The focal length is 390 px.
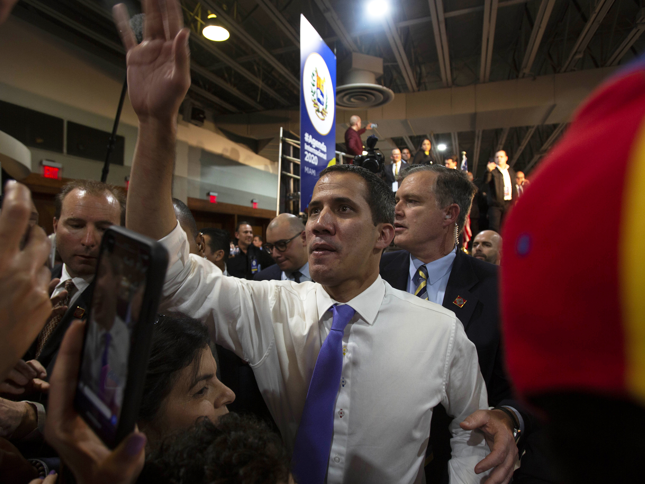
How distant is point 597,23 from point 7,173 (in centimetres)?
967

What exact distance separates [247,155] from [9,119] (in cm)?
657

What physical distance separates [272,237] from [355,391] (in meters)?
2.60

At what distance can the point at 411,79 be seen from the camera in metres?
9.24

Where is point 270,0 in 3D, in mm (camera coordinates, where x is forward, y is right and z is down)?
(6394, -851, -3888)

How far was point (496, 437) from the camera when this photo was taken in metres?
1.34

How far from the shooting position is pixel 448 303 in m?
2.10

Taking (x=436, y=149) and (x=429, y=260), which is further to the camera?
(x=436, y=149)

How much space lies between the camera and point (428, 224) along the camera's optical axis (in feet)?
8.32

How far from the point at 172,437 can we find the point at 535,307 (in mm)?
914

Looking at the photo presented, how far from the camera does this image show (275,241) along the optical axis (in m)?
3.87

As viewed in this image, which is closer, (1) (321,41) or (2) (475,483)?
(2) (475,483)

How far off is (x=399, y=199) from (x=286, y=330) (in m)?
1.52

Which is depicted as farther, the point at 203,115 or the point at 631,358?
the point at 203,115

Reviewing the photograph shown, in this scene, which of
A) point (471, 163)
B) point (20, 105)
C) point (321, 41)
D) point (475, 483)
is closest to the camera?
point (475, 483)

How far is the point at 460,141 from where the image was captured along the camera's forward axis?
1361 centimetres

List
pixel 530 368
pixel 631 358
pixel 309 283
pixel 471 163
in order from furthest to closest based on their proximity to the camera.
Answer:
pixel 471 163
pixel 309 283
pixel 530 368
pixel 631 358

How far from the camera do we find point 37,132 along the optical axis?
6.53m

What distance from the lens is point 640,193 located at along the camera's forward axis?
0.78 ft

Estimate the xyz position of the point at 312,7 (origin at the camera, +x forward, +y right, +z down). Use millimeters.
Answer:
(7024, -192, -4129)

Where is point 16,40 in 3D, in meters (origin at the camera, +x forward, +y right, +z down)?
(6.26, -4.95, -3.25)

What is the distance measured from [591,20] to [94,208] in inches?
313

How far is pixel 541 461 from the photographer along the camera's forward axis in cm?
158
